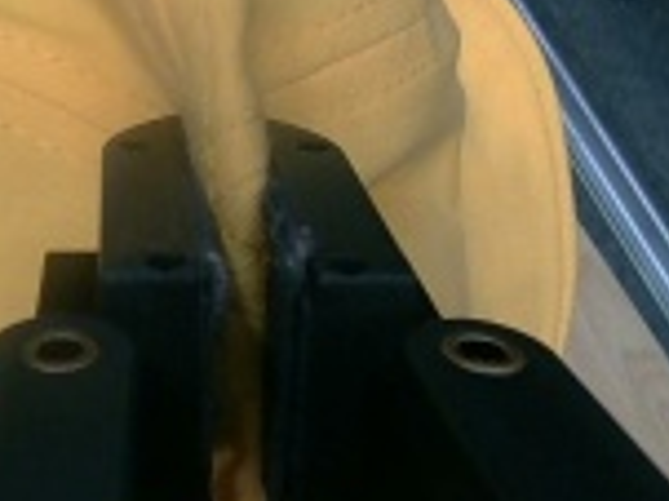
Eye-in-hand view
camera proximity the spot at pixel (112, 50) vs the spot at pixel (644, 215): spot at pixel (112, 50)
camera-to-spot at pixel (219, 121) distance (meters): 0.096
camera range gap the spot at pixel (28, 28) over the spot at pixel (210, 6) (meters): 0.024
3D distance between the spot at pixel (112, 50) and the spot at pixel (210, 6) (meters): 0.028
lens-to-spot at pixel (392, 64) distance (meters): 0.139
camera depth of the spot at pixel (564, 405) (meters): 0.072
